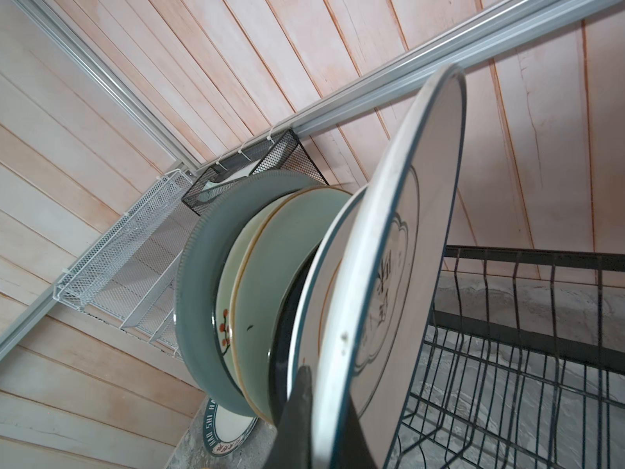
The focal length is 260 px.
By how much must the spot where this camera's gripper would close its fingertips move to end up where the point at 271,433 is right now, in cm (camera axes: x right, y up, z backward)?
(-8.3, -33.0, -44.5)

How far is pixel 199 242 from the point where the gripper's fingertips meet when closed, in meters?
0.151

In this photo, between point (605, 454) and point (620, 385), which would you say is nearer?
point (605, 454)

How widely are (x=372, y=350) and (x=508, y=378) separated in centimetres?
36.8

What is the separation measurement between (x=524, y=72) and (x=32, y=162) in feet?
2.822

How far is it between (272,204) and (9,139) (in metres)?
0.680

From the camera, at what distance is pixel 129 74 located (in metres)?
0.600

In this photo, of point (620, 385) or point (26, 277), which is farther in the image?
point (26, 277)

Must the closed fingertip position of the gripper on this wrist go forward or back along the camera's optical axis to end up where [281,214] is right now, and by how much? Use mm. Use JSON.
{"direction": "forward", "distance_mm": 107}

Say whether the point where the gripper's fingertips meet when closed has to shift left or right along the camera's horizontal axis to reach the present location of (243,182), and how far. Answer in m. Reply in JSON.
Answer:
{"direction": "left", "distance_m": 0.062}

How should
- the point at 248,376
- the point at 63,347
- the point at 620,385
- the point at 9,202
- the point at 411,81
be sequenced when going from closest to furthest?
the point at 248,376
the point at 411,81
the point at 620,385
the point at 9,202
the point at 63,347

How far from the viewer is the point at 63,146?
59.1cm

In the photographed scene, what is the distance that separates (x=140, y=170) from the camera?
26.92 inches

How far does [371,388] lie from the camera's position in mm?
130

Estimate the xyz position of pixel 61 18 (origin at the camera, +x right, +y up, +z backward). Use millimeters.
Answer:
(-534, 433, -560)

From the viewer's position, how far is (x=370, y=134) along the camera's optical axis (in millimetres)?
406

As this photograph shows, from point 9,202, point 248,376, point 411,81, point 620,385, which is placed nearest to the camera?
point 248,376

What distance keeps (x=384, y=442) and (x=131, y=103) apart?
808 millimetres

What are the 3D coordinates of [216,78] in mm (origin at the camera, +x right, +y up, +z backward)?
(-177, 271, -483)

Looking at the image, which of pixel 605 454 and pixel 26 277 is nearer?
pixel 605 454

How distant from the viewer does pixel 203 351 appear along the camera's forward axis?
7.99 inches

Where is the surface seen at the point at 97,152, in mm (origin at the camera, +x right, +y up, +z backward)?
(-510, 184, -629)

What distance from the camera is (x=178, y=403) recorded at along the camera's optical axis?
0.753 meters

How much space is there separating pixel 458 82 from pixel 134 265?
0.775 metres

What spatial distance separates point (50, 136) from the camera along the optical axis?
0.577m

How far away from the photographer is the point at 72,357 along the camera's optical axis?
1.991 ft

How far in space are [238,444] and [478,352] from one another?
0.512 m
